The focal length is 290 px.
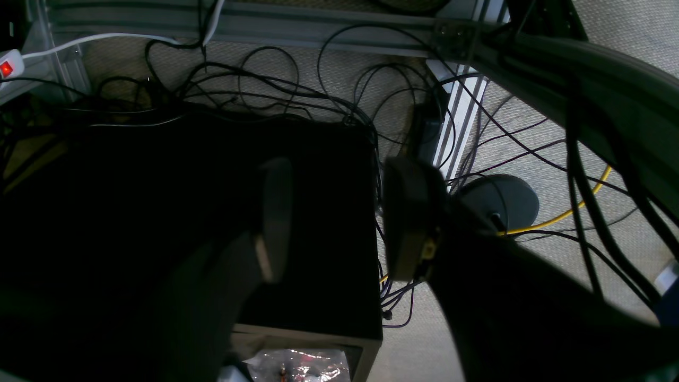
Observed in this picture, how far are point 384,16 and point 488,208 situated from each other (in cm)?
48.0

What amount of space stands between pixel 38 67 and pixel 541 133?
3.208 feet

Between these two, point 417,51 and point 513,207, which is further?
point 513,207

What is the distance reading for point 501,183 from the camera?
66.0 cm

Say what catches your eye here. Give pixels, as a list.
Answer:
- black box [212, 213]

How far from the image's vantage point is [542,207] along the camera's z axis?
2.284ft

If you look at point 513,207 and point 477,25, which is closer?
point 477,25

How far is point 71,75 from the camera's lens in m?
0.566

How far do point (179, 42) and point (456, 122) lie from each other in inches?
21.82

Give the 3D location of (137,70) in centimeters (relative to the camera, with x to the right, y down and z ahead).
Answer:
(-42.3, -25.1, 58.0)

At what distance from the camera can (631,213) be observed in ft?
2.298

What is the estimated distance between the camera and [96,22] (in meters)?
0.518

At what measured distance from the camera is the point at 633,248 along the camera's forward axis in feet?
2.466

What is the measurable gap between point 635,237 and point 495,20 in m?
0.704

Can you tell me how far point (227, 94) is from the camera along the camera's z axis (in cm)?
59.7

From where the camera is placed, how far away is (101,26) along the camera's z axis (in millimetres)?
520

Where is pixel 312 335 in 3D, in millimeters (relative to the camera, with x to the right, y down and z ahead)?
(-29, 126, 257)
